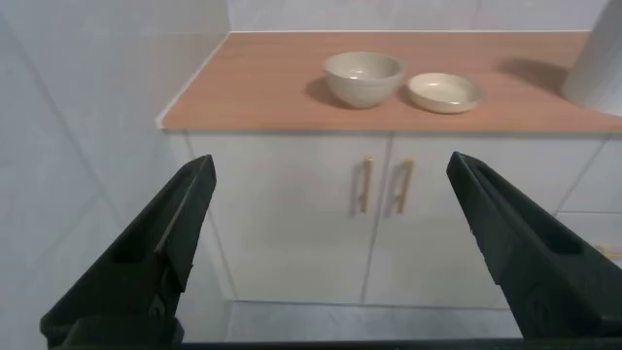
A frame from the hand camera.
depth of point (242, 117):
0.56 m.
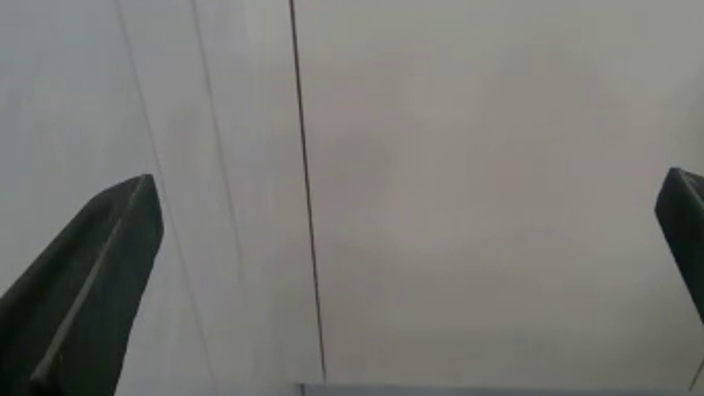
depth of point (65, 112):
0.21 m.
